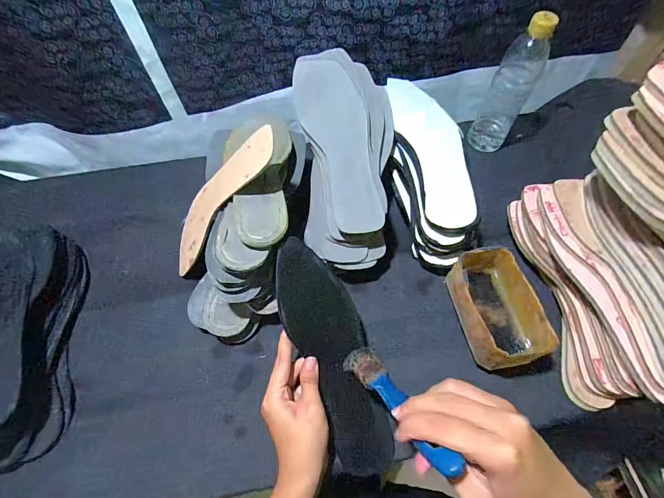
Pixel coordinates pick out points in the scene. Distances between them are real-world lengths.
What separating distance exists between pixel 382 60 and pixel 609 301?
55.7cm

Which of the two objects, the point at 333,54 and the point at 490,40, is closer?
the point at 333,54

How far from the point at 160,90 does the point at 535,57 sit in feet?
2.026

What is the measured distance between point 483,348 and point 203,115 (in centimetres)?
66.5

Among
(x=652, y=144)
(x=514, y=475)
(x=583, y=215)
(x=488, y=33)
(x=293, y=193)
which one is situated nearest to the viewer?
(x=514, y=475)

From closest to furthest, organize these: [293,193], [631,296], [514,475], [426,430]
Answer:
1. [514,475]
2. [426,430]
3. [631,296]
4. [293,193]

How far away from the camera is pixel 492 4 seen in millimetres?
627

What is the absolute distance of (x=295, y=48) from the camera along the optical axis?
64.9 cm

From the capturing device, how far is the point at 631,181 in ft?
0.983

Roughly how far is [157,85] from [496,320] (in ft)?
2.234

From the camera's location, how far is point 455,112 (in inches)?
31.64

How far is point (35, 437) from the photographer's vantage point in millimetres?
361

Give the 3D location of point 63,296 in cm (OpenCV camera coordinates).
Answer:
(-33.2, 5.9, 42.4)

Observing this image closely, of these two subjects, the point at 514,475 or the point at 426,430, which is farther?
the point at 426,430

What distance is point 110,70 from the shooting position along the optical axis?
597mm

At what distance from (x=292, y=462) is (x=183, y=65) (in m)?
0.643

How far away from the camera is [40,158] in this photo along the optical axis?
0.758 m

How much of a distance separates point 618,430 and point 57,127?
1221mm

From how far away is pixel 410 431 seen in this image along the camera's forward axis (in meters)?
0.240

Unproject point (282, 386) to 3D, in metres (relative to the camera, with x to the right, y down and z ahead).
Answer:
(-0.047, 0.133, 0.329)

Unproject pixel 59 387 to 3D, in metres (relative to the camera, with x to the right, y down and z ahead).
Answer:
(-0.307, 0.156, 0.387)

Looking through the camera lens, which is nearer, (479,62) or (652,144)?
(652,144)

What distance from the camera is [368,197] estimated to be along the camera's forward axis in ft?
1.314
